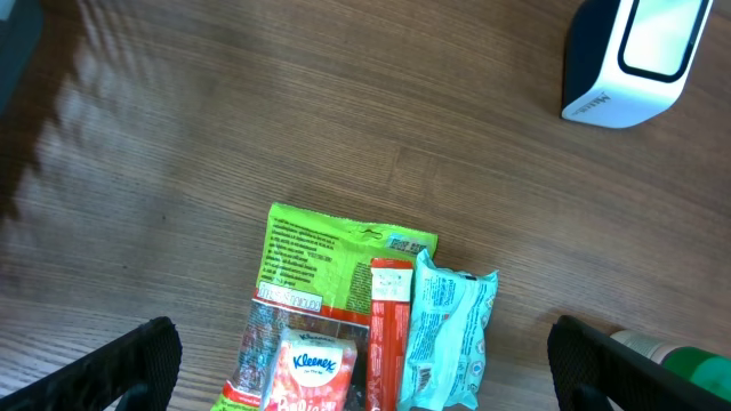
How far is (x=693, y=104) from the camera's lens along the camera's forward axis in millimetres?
413

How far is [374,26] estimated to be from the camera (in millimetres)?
335

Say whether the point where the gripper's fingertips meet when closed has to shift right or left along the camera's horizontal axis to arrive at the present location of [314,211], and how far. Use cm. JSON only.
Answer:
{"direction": "left", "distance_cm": 3.9}

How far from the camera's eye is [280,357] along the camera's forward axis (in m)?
0.240

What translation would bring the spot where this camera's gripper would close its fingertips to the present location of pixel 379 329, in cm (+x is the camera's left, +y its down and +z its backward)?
(-1.1, 5.9, -18.4)

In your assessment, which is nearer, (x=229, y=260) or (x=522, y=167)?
(x=229, y=260)

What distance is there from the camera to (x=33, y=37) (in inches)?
10.69

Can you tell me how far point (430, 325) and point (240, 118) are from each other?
225mm

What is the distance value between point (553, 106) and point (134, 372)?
15.79 inches

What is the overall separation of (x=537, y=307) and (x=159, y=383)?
33.9 centimetres

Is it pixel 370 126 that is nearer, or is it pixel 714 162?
pixel 370 126

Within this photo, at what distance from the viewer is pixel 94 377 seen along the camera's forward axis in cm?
6.6

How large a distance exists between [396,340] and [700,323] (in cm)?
34.9

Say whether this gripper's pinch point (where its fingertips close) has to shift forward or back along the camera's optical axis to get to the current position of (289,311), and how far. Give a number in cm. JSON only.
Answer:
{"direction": "forward", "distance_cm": 17.7}

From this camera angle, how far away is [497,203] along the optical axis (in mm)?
347

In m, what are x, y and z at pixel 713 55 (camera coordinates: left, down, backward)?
(-0.401, -0.175, -0.425)

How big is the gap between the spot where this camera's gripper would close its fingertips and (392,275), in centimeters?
19.5

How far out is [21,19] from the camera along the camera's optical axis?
0.856 ft

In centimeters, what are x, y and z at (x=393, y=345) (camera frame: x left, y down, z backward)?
(-2.0, 10.5, -27.9)

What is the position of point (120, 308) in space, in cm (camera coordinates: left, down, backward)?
(18.1, 7.6, -27.1)

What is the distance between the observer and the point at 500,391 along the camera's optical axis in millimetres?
332

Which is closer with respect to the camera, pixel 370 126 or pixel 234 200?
pixel 234 200

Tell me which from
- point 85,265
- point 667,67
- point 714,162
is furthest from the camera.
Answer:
point 714,162

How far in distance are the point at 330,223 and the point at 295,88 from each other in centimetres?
12.0

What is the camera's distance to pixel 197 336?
281 millimetres

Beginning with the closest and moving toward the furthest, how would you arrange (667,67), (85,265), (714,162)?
(85,265)
(667,67)
(714,162)

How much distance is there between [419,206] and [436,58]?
140 mm
